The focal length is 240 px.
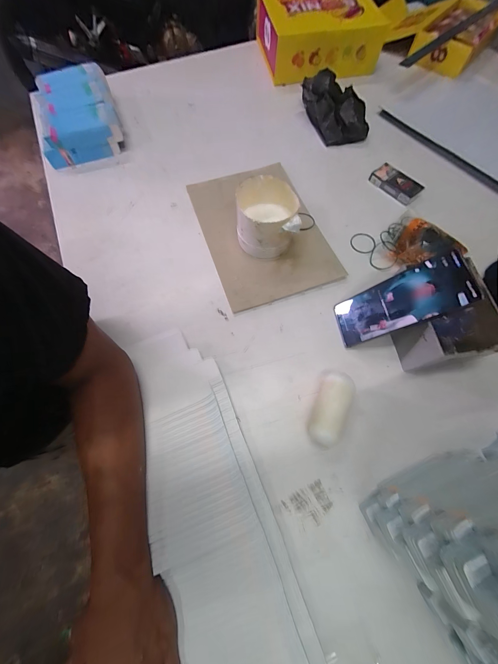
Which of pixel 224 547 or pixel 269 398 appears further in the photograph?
pixel 269 398

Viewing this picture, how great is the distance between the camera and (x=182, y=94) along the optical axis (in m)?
0.654

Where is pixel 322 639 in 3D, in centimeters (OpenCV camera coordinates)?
(7.9, 33.7, 25.1)

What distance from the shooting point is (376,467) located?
319 mm

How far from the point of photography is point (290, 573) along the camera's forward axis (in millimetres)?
268

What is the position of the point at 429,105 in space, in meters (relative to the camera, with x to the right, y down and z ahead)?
(0.459, -0.577, 0.671)

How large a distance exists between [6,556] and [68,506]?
23.0 centimetres

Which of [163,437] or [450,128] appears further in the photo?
[450,128]

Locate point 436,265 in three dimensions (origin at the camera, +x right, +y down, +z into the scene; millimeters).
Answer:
(232, -80, 315)

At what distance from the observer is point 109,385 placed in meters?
0.283

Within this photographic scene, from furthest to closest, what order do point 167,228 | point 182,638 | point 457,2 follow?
1. point 457,2
2. point 167,228
3. point 182,638

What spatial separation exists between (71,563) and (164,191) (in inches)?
47.99

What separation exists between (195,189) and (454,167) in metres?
0.553

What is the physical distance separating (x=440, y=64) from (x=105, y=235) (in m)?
0.945

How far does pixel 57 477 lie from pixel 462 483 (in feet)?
4.019

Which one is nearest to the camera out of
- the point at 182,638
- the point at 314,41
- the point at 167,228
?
the point at 182,638

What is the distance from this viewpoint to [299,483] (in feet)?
1.020

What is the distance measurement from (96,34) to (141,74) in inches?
46.34

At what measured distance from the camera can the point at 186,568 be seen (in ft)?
0.855

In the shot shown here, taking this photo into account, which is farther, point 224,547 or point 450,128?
point 450,128

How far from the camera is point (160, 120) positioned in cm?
62.2

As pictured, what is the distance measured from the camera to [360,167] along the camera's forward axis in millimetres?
547

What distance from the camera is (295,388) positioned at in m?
0.361
